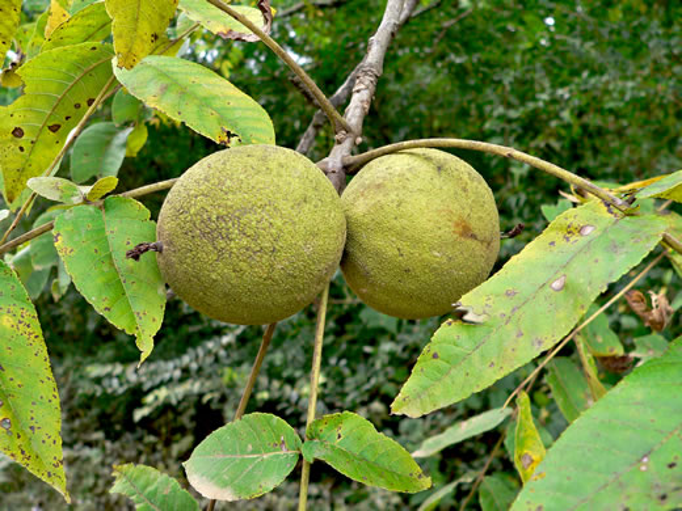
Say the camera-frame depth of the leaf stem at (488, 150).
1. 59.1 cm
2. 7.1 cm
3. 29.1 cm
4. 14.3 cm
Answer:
3.
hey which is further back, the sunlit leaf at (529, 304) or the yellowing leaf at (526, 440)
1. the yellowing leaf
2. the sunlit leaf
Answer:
1.
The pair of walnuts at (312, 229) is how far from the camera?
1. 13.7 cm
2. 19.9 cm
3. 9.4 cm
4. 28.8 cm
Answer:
4.
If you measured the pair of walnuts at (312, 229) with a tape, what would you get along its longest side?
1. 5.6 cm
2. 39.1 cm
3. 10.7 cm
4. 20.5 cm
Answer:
3.
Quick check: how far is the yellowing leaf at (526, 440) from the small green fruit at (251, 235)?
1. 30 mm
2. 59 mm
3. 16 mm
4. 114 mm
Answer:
4.
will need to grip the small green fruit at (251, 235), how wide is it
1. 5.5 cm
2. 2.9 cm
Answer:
1.
